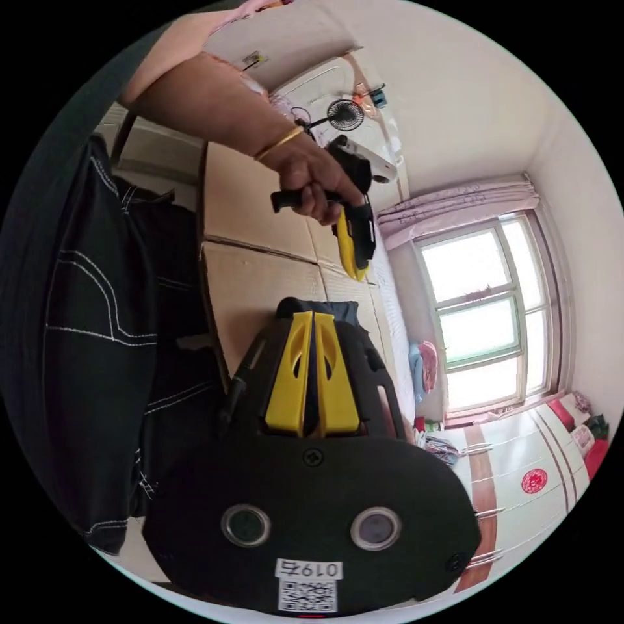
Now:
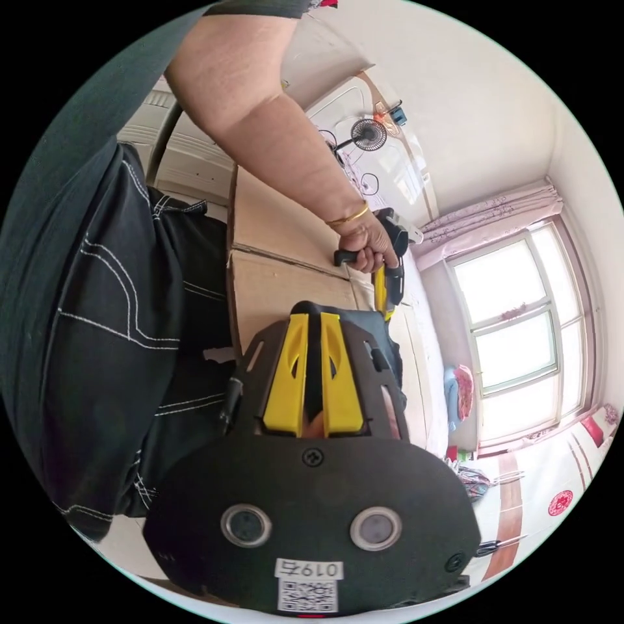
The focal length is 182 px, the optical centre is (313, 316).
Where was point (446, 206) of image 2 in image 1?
[418, 189]
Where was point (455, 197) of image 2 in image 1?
[428, 181]
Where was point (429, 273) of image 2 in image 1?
[397, 253]
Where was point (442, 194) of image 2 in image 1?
[414, 177]
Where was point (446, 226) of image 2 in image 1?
[415, 208]
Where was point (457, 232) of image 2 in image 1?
[427, 214]
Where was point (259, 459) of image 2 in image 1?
on the gripper
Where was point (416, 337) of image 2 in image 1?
[382, 315]
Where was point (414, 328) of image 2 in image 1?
[380, 307]
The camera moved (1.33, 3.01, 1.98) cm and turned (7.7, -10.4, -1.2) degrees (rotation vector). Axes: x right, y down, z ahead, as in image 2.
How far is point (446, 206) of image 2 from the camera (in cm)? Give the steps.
Match in image 1: (418, 189)
Lens distortion: too large to triangulate
Estimated depth ≈ 228.4 cm
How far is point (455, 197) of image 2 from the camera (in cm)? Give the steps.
Match in image 1: (428, 181)
Lens distortion: too large to triangulate
Estimated depth ≈ 208.4 cm
